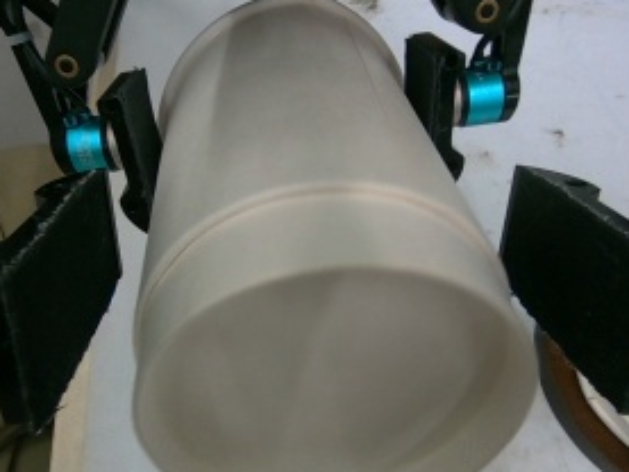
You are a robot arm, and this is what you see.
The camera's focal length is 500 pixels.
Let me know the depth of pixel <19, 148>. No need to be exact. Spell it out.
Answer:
three hundred fifty-five millimetres
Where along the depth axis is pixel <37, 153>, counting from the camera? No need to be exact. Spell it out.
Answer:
three hundred fifty-four millimetres
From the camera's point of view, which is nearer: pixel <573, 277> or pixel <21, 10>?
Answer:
pixel <573, 277>
